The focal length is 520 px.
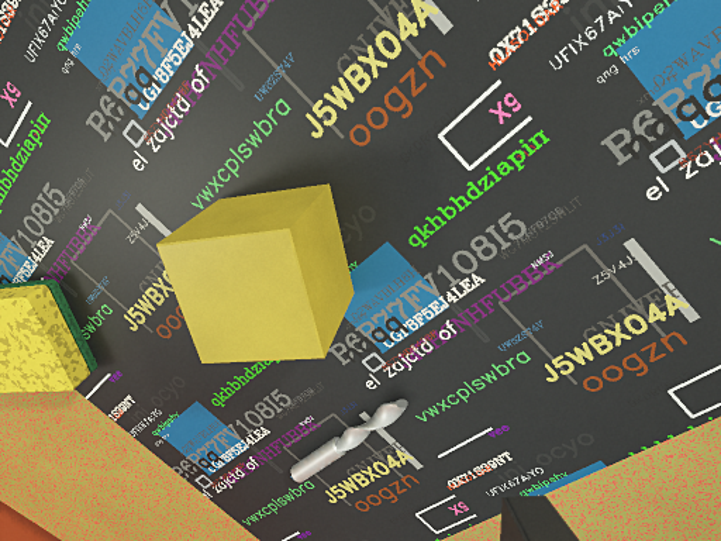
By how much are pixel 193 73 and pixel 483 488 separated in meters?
0.27

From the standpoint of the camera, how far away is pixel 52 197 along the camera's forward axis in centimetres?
27.0

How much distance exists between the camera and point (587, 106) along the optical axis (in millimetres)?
198

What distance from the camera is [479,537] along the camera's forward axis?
31.7cm

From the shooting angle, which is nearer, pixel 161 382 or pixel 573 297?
pixel 573 297

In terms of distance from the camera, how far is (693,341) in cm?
23.1

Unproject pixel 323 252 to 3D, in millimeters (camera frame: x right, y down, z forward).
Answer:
(-16, -7, 217)

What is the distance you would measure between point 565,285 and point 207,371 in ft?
0.66

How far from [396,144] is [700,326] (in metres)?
0.16

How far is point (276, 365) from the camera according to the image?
0.946 ft

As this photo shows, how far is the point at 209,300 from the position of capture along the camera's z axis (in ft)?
0.68

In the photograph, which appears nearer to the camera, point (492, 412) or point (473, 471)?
point (492, 412)

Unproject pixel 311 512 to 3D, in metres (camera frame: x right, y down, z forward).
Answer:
(-0.032, 0.158, 0.337)

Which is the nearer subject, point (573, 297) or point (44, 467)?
point (573, 297)

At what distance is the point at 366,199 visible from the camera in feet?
0.77

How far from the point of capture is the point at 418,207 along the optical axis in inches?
9.07

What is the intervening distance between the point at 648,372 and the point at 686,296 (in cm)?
4.2
